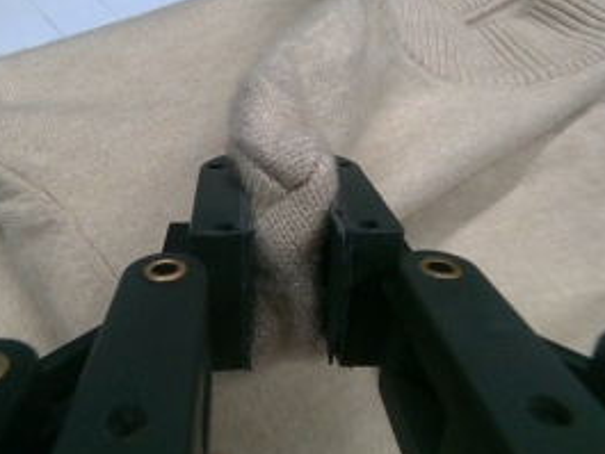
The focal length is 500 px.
[request] Report the depth value at the surface at column 12, row 354. Use centimetres. Leave out the unit.
[reply] 5.9
[request] How far away does the surface at column 453, row 350 sit from the point where this was shot? Use centimetres. Leave out the unit.
[reply] 6.5
[request] The surface at column 457, row 393 vs the surface at column 26, row 197: is the first one nearer the camera? Reply YES or NO.
[reply] YES
[request] What's the range from the camera to the surface at column 464, row 108? Use centimetres. Leave out the unit.
[reply] 18.7
